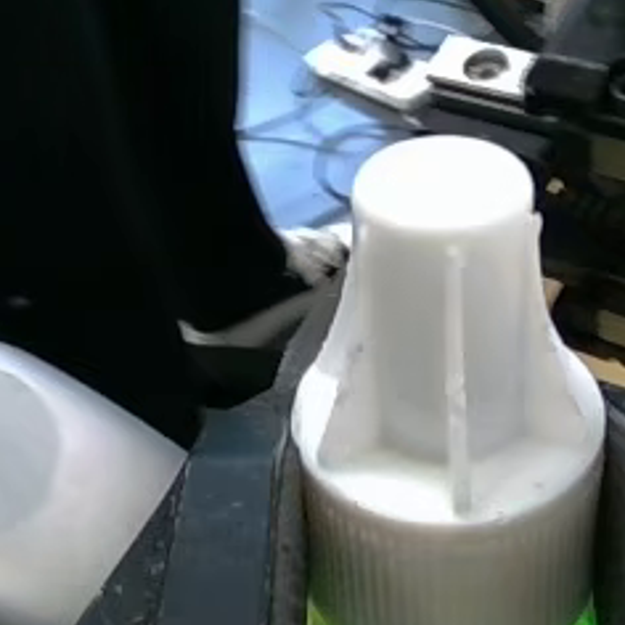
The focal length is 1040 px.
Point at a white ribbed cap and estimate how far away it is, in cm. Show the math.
Position in the image: (446, 422)
Edge pixels: (297, 392), (606, 420)
Size in pixels = √((606 - 297)² + (420 - 392)²) = 310 px
Physical size ≈ 2.6 cm
Distance from the camera = focal length × physical size / size in pixels = 1040 × 2.6 / 310 = 8.7 cm
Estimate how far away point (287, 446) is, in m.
0.084
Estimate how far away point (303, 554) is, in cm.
8.4
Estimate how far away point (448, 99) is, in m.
0.147
